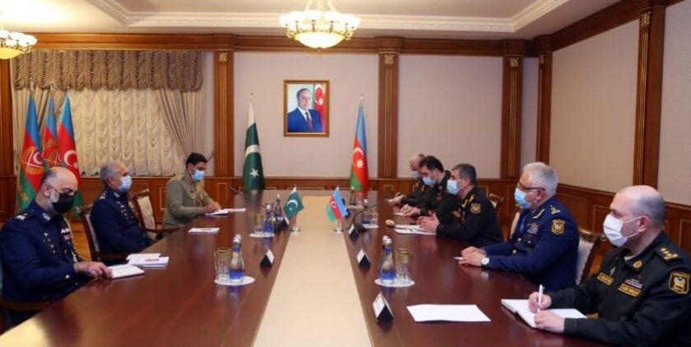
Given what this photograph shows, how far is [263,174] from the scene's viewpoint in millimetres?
8289

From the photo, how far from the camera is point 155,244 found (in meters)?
3.25

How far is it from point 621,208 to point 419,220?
78.3 inches

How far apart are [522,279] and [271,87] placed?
20.5 ft

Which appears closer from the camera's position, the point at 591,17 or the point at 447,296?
the point at 447,296

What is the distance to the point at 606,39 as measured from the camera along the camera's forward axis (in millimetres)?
6523

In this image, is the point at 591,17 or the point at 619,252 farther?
the point at 591,17

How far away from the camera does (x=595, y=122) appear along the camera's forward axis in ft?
22.2

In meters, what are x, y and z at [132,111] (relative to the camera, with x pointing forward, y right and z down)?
(8.21, -3.07, -0.89)

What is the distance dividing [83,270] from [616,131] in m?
5.68

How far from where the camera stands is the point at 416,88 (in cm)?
836

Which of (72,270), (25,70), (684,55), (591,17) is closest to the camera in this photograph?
(72,270)

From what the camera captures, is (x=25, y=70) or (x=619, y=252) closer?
(x=619, y=252)

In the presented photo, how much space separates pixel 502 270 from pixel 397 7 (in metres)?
5.00

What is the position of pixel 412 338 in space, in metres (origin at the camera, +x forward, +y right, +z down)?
(1.77, 0.21, 0.51)

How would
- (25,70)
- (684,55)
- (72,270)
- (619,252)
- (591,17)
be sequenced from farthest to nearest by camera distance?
(25,70) > (591,17) > (684,55) > (72,270) > (619,252)

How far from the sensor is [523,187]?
305cm

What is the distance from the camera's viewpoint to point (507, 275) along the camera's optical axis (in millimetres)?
2625

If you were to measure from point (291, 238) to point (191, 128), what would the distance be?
202 inches

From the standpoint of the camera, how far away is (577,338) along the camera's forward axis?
1812 mm

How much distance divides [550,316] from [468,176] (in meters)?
2.12

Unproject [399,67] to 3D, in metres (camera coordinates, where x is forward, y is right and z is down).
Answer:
(8.30, 0.78, -1.55)

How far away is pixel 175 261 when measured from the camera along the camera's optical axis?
2.81 meters
